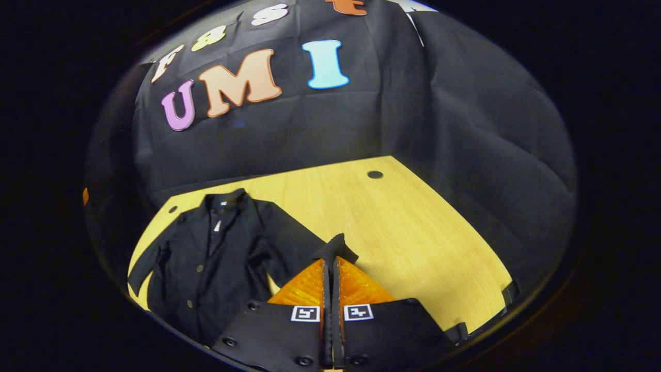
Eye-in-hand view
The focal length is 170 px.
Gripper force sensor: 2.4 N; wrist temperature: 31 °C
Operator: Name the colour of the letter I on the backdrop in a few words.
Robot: Light blue
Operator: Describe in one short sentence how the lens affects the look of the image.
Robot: A fisheye lens gives a curved, distorted view with dark corners.
Operator: Please tell me the depth of the soft black button-up jacket at [217, 253] as seen from the camera. In cm, please.
Robot: In camera coordinates, the soft black button-up jacket at [217, 253] has a depth of 32.1 cm.
Operator: The soft black button-up jacket at [217, 253] from the yellow wooden table at [413, 232], distance? In cm, please.
Robot: Measured in 3D, the distance from the soft black button-up jacket at [217, 253] to the yellow wooden table at [413, 232] is 44.3 cm.
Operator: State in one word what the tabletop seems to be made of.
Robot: Wood
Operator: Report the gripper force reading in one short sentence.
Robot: The gripper force sensor reads 2.4 N.
